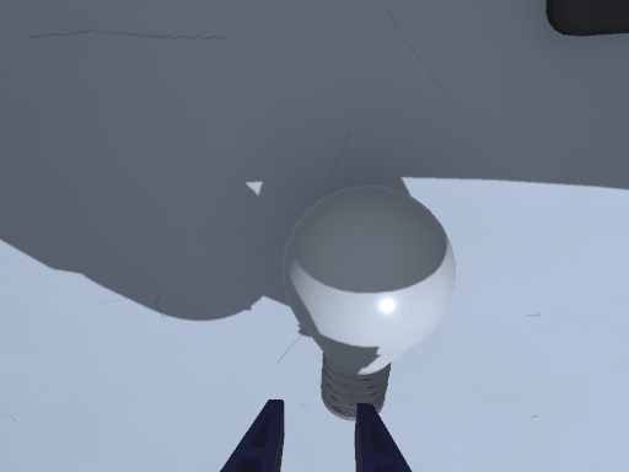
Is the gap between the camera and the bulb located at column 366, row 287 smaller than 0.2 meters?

Yes

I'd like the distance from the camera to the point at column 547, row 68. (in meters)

0.130

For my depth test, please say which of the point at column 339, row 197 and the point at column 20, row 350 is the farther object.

point at column 20, row 350

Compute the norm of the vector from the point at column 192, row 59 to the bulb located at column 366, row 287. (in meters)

0.094

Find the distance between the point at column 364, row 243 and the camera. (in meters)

0.110

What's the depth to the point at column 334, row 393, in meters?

0.151

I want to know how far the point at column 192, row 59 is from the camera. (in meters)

0.135

